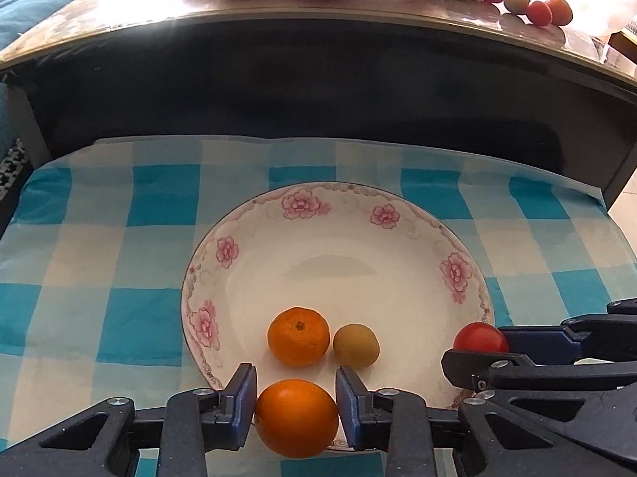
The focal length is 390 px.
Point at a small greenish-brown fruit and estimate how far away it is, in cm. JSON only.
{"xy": [353, 345], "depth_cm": 21.4}
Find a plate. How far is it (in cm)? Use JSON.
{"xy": [351, 252], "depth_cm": 27.1}
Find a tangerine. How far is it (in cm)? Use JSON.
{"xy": [295, 418], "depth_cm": 12.6}
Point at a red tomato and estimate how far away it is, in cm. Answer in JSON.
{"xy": [482, 337], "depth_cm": 17.5}
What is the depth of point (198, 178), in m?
0.306
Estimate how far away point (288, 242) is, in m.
0.270
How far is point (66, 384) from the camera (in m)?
0.209
